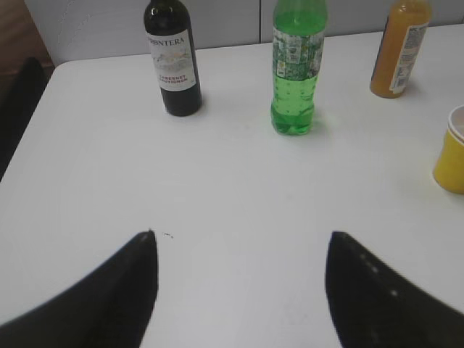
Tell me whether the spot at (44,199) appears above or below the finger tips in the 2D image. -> above
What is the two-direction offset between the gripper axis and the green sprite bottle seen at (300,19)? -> right: 64 mm; up: 82 mm
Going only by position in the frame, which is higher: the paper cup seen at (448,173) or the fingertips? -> the paper cup seen at (448,173)
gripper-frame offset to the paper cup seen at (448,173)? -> right: 236 mm; down: 79 mm; forward: 274 mm
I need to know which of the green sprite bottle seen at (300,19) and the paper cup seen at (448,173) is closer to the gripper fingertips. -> the green sprite bottle
